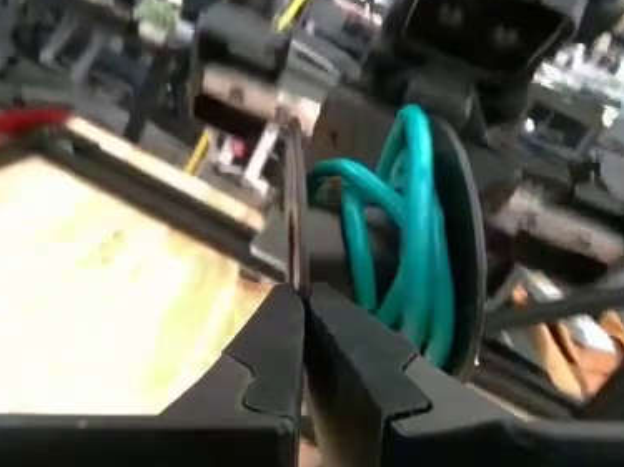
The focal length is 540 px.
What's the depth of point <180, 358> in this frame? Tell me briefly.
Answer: Point <180, 358> has a depth from the camera of 43 centimeters.
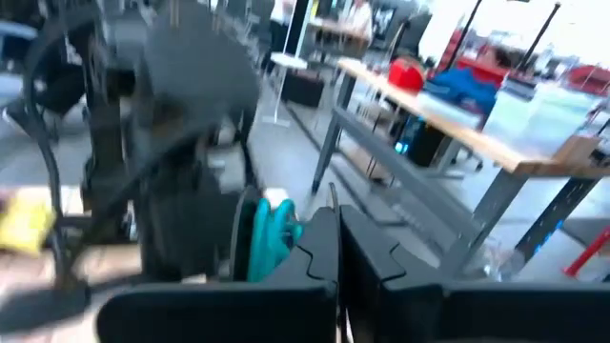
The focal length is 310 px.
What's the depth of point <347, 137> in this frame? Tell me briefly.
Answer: Point <347, 137> has a depth from the camera of 226 centimeters.
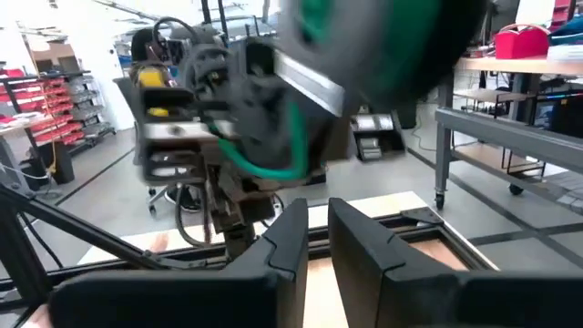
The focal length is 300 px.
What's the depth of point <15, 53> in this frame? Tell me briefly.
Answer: Point <15, 53> has a depth from the camera of 362 centimeters.
